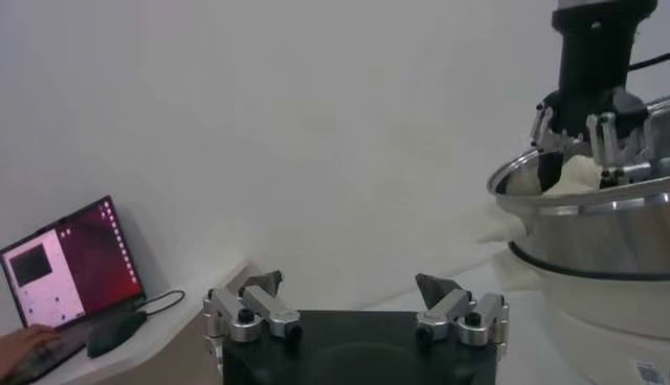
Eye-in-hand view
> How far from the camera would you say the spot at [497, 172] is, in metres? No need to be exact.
0.43 metres
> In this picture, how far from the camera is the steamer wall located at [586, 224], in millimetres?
265 millimetres
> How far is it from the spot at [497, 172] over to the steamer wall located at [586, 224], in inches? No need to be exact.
7 inches
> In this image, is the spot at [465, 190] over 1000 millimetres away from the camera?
no
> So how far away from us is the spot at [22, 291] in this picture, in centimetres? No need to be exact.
83 centimetres
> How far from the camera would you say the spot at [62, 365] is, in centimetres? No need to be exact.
52 centimetres
